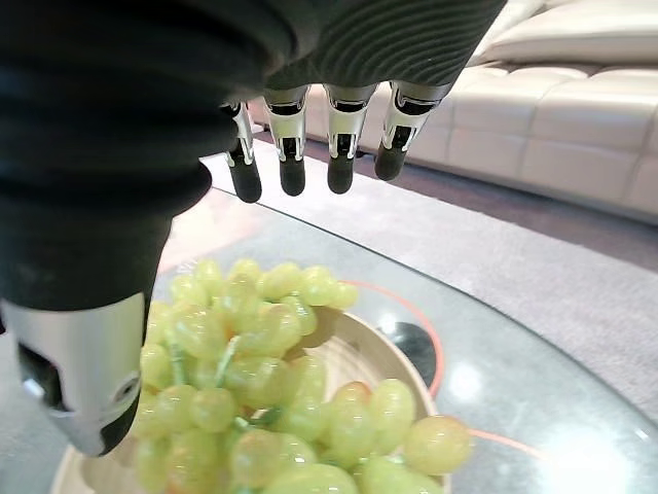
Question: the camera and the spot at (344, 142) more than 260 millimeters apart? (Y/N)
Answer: N

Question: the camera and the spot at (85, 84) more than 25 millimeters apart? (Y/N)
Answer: Y

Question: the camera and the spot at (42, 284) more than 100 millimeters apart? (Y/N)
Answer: N

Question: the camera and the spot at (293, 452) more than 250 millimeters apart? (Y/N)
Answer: N

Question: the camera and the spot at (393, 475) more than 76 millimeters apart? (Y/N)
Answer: Y

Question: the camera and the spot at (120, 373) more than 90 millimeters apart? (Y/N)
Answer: N

